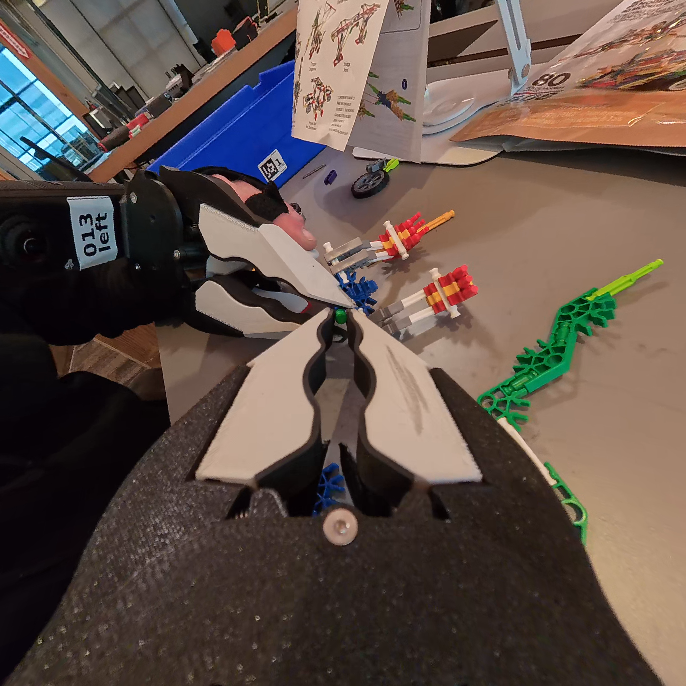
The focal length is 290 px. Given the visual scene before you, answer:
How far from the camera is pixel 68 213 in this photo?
0.150 meters

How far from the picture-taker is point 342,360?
0.722 ft

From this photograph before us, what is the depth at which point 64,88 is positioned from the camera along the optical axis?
11.103 ft

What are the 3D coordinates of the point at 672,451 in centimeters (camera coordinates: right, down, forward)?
(13.5, 4.4, 11.8)

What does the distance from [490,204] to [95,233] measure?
0.929 ft

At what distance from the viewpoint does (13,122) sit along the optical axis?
158.83 inches

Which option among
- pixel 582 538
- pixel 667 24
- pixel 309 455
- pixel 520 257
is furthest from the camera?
pixel 667 24

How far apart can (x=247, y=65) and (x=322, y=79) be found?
27.59 inches

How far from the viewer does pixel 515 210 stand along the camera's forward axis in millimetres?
226

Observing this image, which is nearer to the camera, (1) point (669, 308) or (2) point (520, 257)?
(1) point (669, 308)

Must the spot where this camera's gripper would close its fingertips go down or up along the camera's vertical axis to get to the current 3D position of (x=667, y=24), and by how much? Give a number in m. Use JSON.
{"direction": "up", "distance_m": 0.267}

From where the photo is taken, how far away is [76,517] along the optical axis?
8.01 inches

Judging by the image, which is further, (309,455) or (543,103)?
(543,103)

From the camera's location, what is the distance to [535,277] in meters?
0.187

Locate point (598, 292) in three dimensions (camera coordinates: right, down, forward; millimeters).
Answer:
(139, -27, 156)

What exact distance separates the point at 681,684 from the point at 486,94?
46.3cm

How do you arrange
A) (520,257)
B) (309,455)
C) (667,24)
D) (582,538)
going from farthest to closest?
1. (667,24)
2. (520,257)
3. (582,538)
4. (309,455)

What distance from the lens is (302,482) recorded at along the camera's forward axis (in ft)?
0.236

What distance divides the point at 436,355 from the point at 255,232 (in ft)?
0.430

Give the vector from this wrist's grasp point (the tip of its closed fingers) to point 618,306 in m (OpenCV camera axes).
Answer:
(0.149, -0.005, 0.004)

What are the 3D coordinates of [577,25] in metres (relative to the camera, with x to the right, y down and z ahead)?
(0.273, -0.371, 0.336)

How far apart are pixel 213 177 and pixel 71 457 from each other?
23.8 cm

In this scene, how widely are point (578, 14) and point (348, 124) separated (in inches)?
14.91

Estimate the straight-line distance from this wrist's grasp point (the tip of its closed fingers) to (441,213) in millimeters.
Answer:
175

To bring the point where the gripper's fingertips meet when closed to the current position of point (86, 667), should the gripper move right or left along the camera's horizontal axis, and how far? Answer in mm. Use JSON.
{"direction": "left", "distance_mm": 34}

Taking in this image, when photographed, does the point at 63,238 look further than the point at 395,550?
Yes

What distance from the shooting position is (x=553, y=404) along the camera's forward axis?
14.5 centimetres
